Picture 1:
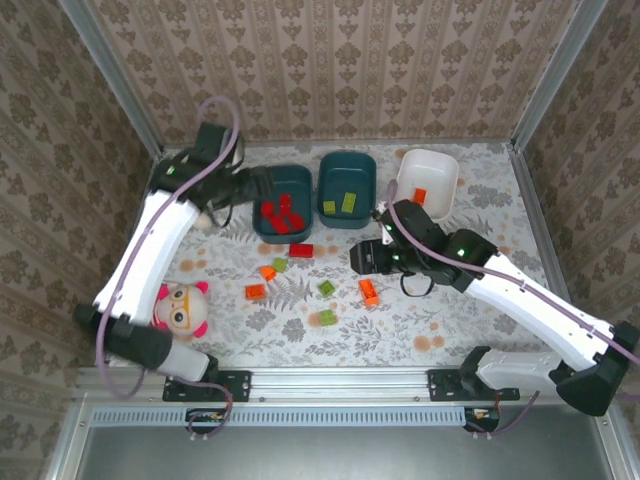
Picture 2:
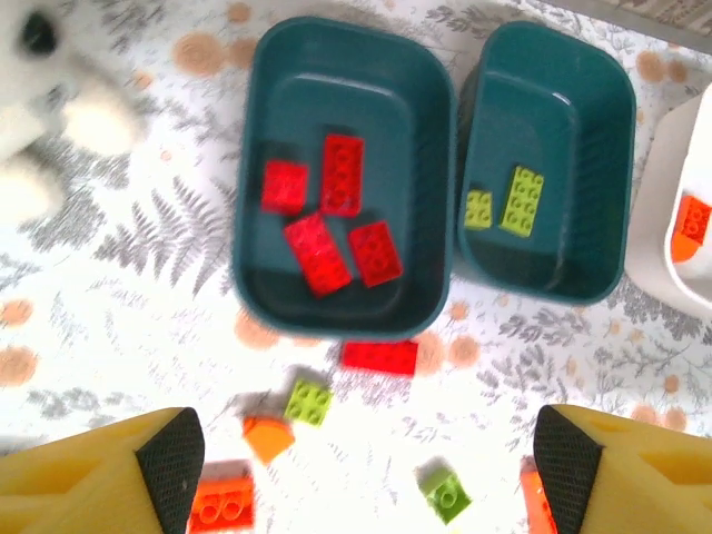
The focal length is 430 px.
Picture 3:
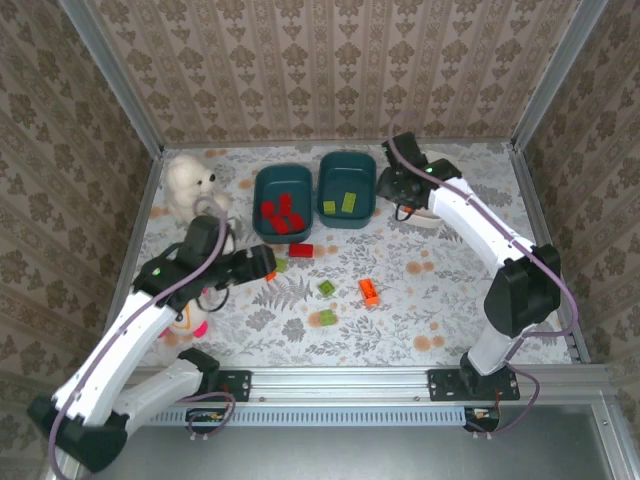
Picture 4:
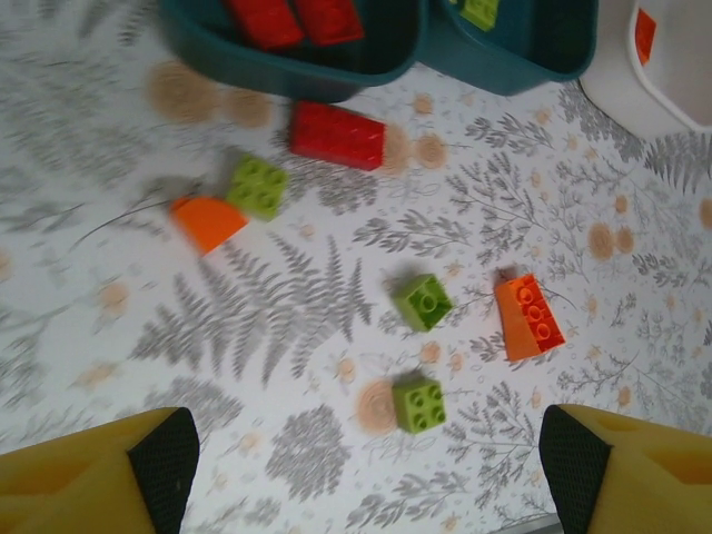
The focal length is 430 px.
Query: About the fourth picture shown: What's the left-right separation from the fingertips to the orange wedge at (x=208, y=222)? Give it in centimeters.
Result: Close to 8.7 cm to the left.
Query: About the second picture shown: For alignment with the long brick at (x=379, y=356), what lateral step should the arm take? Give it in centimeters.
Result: 1.4 cm to the right, approximately.
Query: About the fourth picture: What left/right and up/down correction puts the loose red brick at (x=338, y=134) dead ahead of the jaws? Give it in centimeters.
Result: Approximately 1.8 cm to the left and 2.5 cm up.
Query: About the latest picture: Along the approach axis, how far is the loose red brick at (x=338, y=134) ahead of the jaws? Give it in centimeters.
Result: 23.3 cm ahead.
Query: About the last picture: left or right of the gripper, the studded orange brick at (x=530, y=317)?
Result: Right!
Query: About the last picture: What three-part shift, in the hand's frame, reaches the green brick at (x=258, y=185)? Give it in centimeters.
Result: 6.5 cm to the left, 0.1 cm up and 19.4 cm forward, gripper frame.
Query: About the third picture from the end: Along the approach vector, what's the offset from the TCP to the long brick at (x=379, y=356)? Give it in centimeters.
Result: 22.5 cm along the approach axis.
